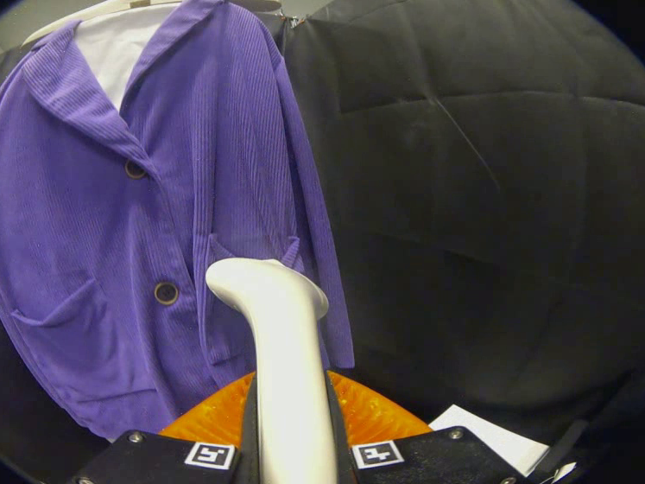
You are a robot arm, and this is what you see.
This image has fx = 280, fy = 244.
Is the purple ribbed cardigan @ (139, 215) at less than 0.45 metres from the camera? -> yes
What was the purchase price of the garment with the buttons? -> The price cannot be determined from the photo.
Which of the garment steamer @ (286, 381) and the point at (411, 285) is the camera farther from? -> The more distant is the point at (411, 285).
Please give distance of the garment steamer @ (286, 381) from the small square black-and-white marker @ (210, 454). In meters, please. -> roughly 0.051 metres
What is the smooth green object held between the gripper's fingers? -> The held object is white, not green.
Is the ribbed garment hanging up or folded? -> It is hanging up.
